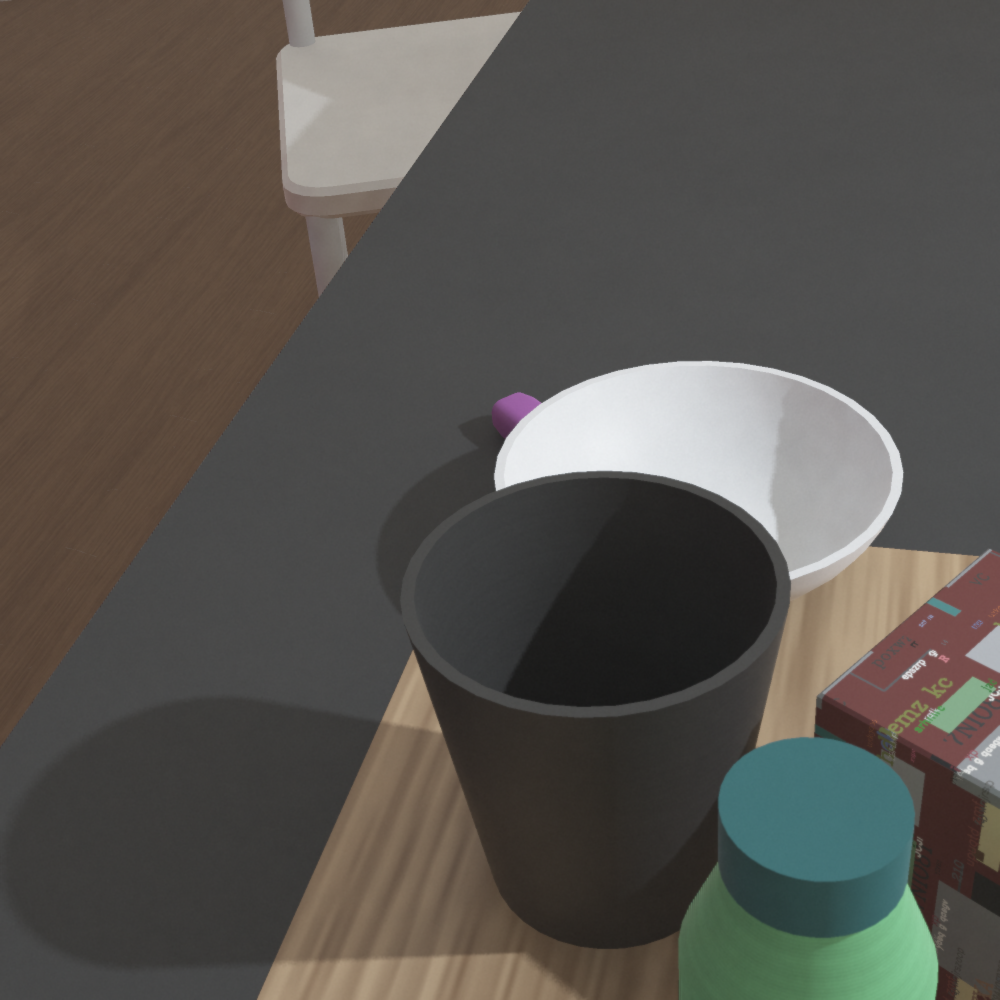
Check the photo: how much farther is the point at (489, 6) than the point at (540, 499), in meters?
2.779m
For this image, determine the depth of the cup near (595, 633). I need it in meters.
0.381m
Not the pixel distance, the real one: how far is the cup near (595, 633) from the point at (522, 814), in meters?
0.068m
